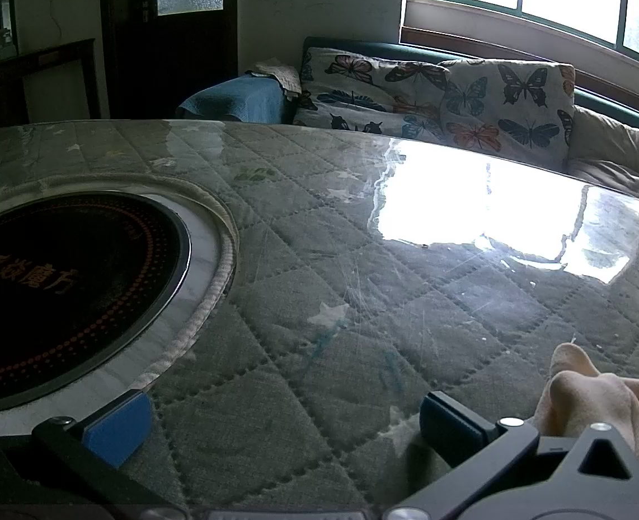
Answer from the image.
The estimated depth of the table @ x=341, y=267 from the camera is 243mm.
The round black induction cooktop @ x=27, y=295 is at a depth of 210mm.
Point x=441, y=105 lies at roughly 1549mm from the camera.
The straight-line distance between point x=267, y=290 and the round black induction cooktop @ x=27, y=295 is 150mm.
The distance from the camera to point x=440, y=115 is 1556mm.
